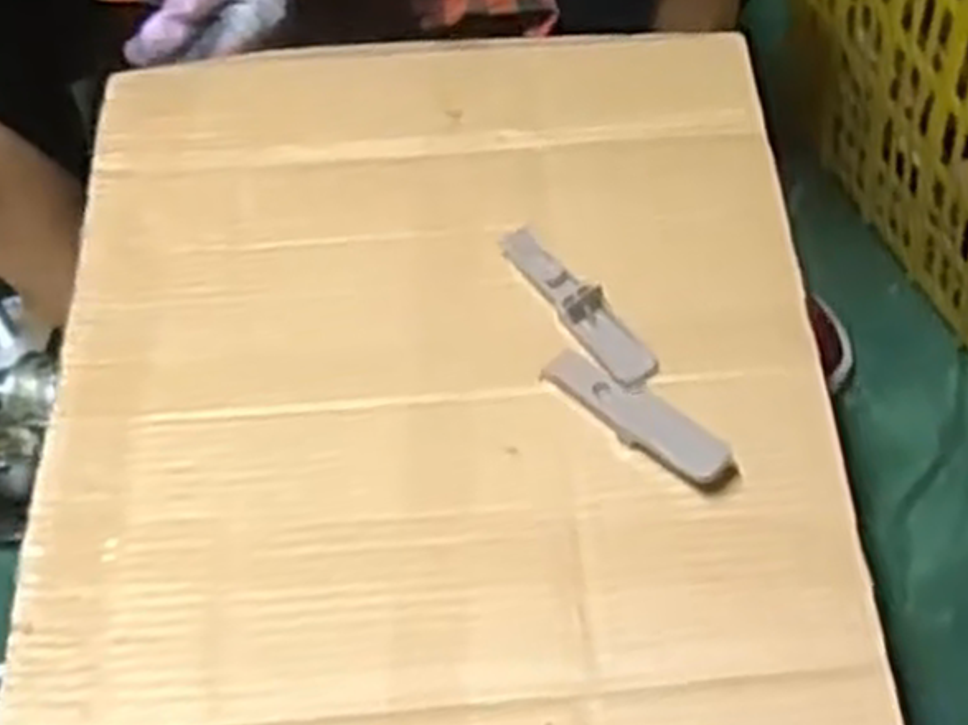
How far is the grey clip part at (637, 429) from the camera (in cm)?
56.8
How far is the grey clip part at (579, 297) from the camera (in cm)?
60.6
